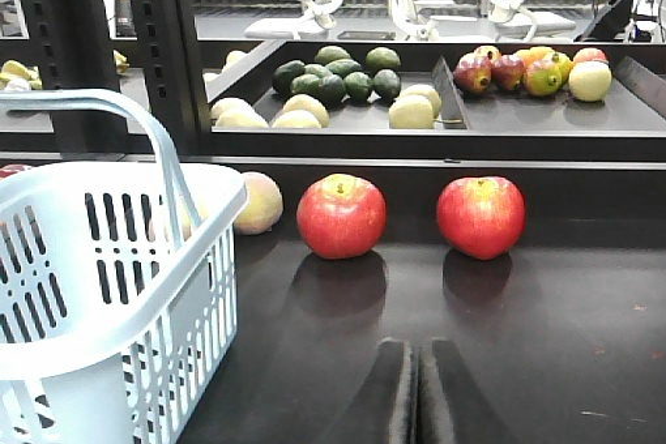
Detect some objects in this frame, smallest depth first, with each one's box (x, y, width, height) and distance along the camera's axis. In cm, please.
1. red apple: [296, 174, 91, 86], 68.6 cm
2. red apple: [436, 176, 89, 84], 69.0 cm
3. peach: [232, 171, 51, 64], 76.9 cm
4. green avocado: [372, 69, 29, 33], 132.3 cm
5. green avocado: [272, 60, 32, 37], 134.1 cm
6. dark red apple: [453, 54, 39, 41], 135.6 cm
7. dark red apple: [491, 54, 35, 37], 138.3 cm
8. red apple: [572, 47, 37, 17], 146.3 cm
9. green avocado: [313, 46, 38, 19], 151.1 cm

